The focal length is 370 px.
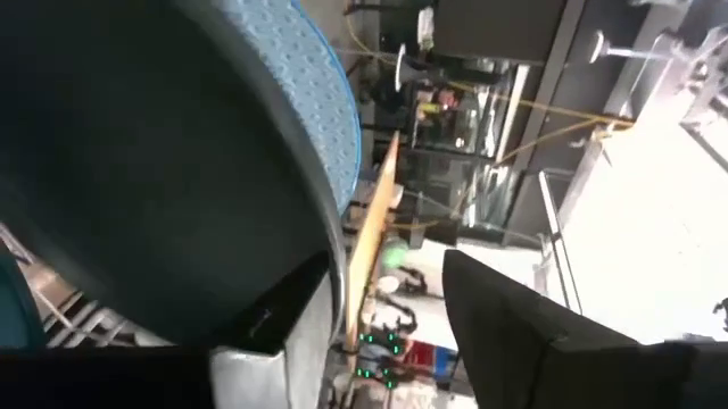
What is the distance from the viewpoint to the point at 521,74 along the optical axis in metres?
3.98

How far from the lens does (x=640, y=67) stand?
12.206ft

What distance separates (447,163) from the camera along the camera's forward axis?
170.58 inches

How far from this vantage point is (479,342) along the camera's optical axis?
0.08 meters

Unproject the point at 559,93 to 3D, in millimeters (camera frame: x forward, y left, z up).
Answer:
(4078, -2180, 1197)

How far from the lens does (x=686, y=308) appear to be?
253.7 centimetres

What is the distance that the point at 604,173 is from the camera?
12.544 feet

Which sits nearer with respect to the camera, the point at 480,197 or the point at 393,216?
the point at 393,216

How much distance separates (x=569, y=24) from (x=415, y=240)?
2.69m

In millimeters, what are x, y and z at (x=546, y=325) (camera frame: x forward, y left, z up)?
(63, -31, -21)

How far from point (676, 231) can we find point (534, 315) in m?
3.64

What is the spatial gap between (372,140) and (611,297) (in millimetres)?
2953

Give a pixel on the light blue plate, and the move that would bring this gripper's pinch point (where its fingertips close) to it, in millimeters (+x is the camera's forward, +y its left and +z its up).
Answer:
(313, 80), offset (62, 33, 75)

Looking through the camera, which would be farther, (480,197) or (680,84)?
(480,197)

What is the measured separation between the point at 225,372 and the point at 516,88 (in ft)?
14.83

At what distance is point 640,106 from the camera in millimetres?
3644

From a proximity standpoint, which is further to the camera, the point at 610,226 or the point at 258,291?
the point at 610,226

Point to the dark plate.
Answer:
(137, 159)

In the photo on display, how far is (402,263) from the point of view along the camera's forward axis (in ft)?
10.93
